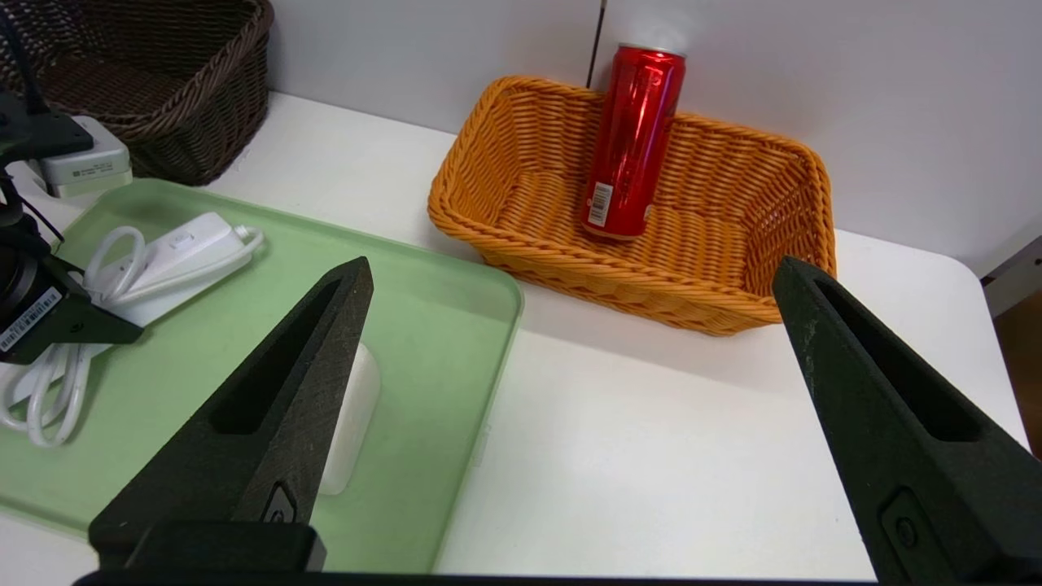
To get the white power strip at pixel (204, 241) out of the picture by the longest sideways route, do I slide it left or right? right
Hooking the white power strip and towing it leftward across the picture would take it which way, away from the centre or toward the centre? away from the centre
